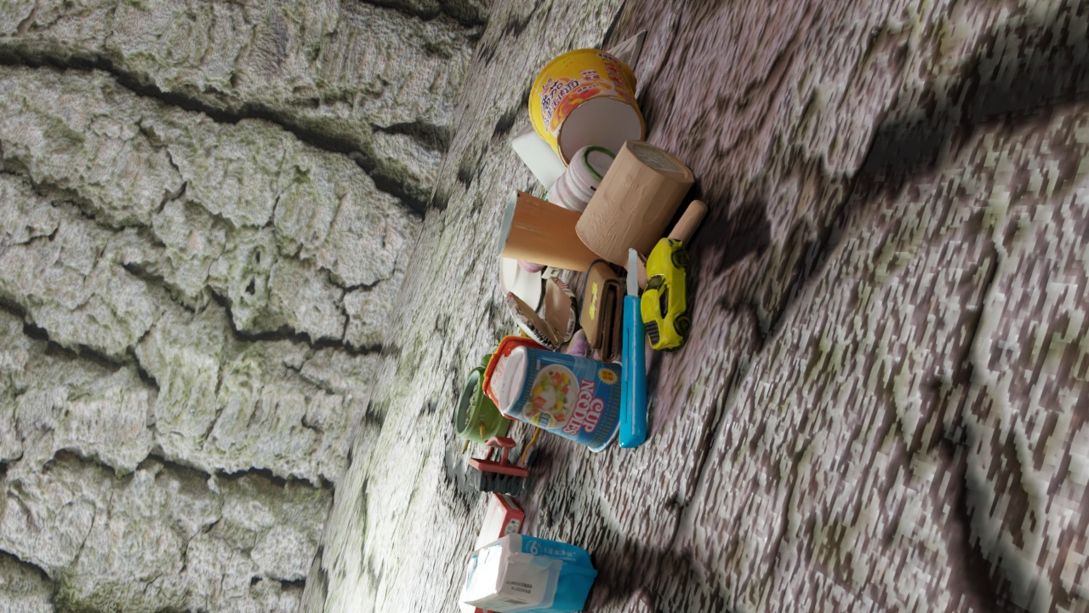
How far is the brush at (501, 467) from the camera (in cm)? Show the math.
Edge pixels: (469, 468), (527, 468)
Real size across the line of sight ≈ 7.4 cm
Apparent size = 527 − 469 = 58 px
Focal length ≈ 780 px
Distance = focal length × real size / apparent size = 780 × 7.4 / 58 = 99.5 cm
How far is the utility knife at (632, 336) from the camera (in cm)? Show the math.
Edge pixels: (633, 248), (633, 447)
Real size across the line of sight ≈ 18.6 cm
Apparent size = 447 − 248 = 199 px
Distance = focal length × real size / apparent size = 780 × 18.6 / 199 = 72.9 cm
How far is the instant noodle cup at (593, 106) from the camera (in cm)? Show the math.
Edge pixels: (528, 115), (636, 87)
Real size across the line of sight ≈ 13.6 cm
Apparent size = √((636 − 528)² + (115 − 87)²) = 112 px
Distance = focal length × real size / apparent size = 780 × 13.6 / 112 = 94.7 cm
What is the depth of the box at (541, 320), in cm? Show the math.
Edge pixels: (550, 277), (550, 350)
Real size across the line of sight ≈ 9.3 cm
Apparent size = 350 − 277 = 73 px
Distance = focal length × real size / apparent size = 780 × 9.3 / 73 = 99.4 cm
